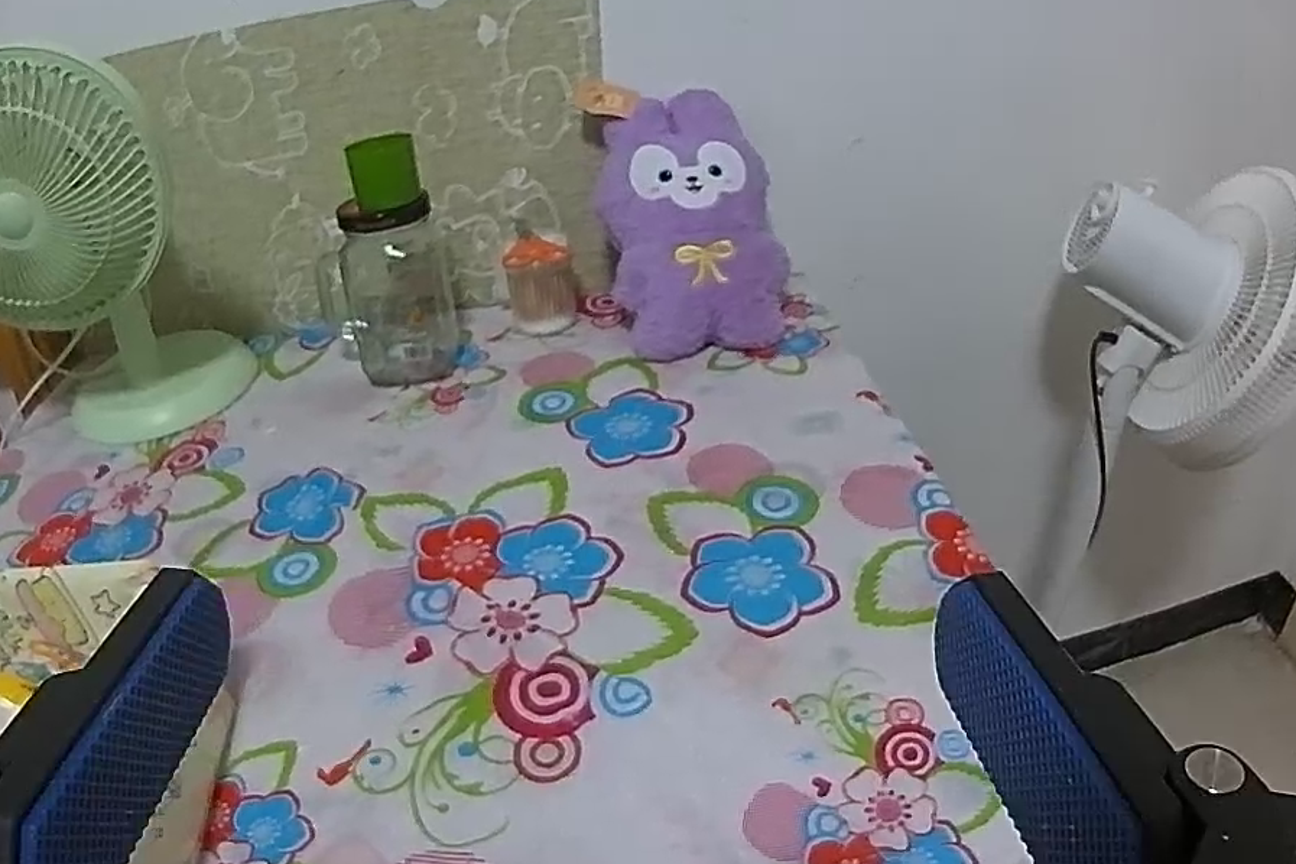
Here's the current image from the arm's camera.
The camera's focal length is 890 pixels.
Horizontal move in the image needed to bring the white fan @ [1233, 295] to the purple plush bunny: left.
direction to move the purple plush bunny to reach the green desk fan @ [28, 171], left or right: left
